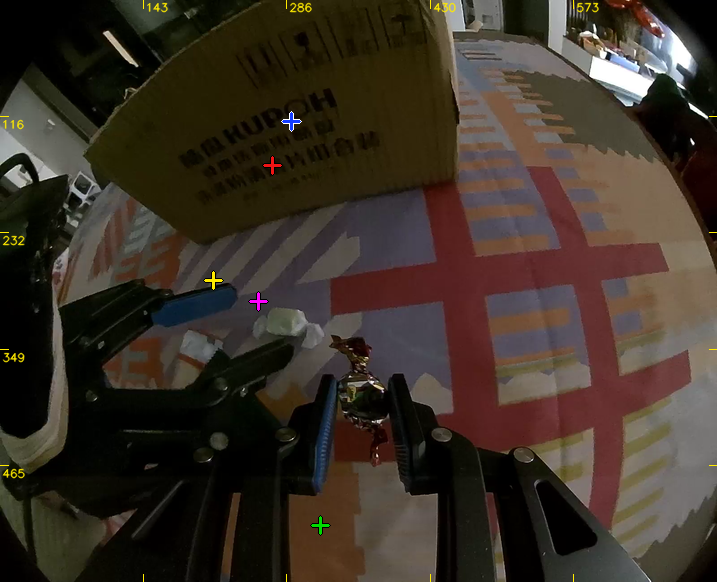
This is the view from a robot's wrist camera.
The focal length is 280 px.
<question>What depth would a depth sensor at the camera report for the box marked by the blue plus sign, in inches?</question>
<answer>About 4.6 in from the camera.</answer>
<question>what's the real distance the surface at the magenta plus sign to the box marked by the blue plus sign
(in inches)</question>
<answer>They're about 4.9 in apart.</answer>
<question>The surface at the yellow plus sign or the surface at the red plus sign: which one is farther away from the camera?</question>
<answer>The surface at the yellow plus sign lies farther out.</answer>
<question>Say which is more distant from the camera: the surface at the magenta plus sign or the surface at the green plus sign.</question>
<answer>The surface at the magenta plus sign, by depth.</answer>
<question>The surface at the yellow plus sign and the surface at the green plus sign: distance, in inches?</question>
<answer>approx 8.0 in</answer>
